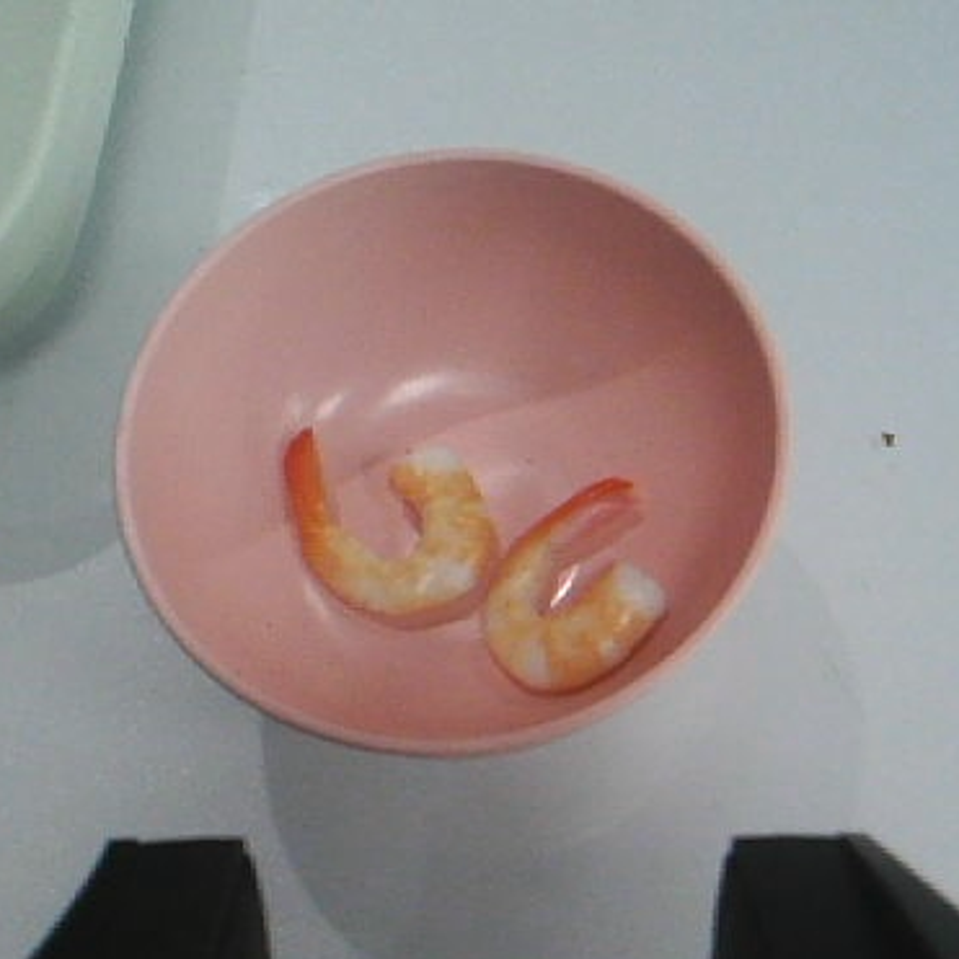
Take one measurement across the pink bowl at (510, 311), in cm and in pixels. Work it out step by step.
True size ≈ 13.5 cm
Opposite edges: (117, 453), (784, 453)
Size in pixels = 784 - 117 = 667 px
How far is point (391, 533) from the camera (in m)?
0.30
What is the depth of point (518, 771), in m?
0.29
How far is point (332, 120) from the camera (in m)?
0.36
